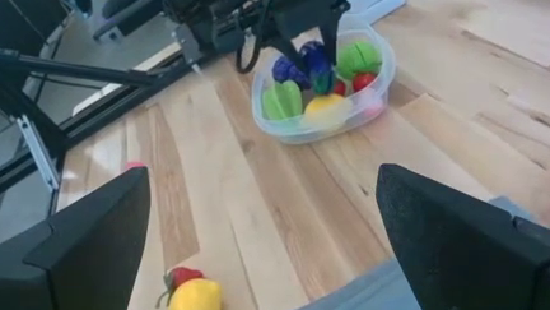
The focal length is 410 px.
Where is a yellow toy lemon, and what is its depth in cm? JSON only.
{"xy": [194, 309], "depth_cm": 35.5}
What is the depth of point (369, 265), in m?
0.344
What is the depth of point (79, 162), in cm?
74.5
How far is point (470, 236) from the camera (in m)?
0.071
